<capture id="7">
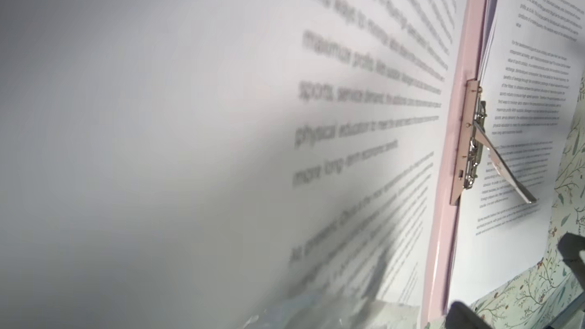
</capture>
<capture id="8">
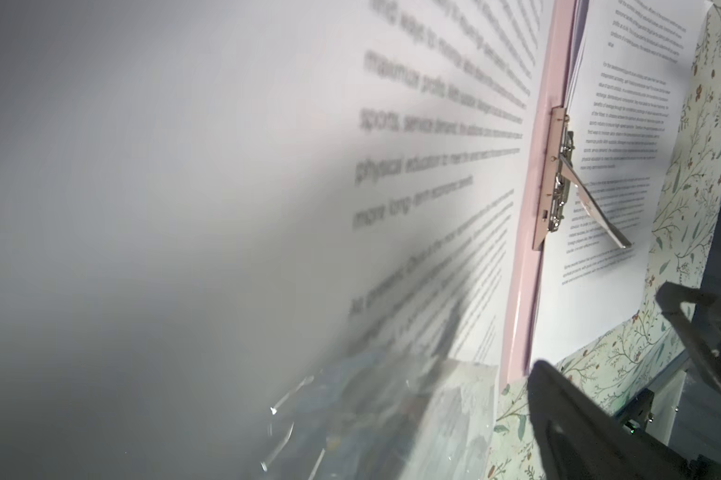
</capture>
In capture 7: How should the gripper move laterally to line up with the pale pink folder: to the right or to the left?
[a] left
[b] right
[b] right

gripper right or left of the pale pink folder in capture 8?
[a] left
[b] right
[a] left

